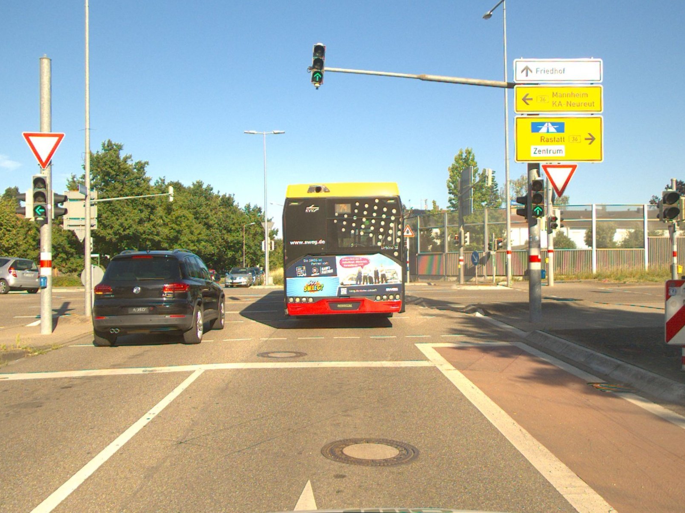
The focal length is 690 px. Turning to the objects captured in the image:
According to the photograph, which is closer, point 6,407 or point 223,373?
point 6,407

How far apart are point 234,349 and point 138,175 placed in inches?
2412

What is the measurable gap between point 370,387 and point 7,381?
4.81m

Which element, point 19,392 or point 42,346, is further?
point 42,346

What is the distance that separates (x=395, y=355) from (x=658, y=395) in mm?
3991

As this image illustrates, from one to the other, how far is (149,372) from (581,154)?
10.6m

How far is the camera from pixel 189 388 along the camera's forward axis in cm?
822

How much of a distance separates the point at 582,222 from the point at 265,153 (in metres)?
23.9

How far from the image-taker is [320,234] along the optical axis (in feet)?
46.0

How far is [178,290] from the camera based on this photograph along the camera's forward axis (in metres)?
11.8

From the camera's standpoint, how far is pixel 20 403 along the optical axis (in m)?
7.79

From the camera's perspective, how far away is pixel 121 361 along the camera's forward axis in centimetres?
1070

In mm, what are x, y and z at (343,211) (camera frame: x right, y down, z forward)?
(16, -865, 14023)

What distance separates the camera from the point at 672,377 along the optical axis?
8.09 metres

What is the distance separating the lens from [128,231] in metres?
67.3

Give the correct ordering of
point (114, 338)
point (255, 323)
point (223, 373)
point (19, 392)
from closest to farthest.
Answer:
point (19, 392) < point (223, 373) < point (114, 338) < point (255, 323)

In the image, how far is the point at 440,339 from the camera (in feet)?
42.3

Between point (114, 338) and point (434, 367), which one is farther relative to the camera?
point (114, 338)

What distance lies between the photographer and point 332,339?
42.5 feet

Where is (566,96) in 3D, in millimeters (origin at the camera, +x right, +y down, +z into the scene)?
(5058, -3452, 15457)

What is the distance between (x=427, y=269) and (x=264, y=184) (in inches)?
839

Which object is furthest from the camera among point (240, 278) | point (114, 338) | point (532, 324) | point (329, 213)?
point (240, 278)

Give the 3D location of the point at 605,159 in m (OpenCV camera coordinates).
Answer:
(5.98, -2.11, 15.57)
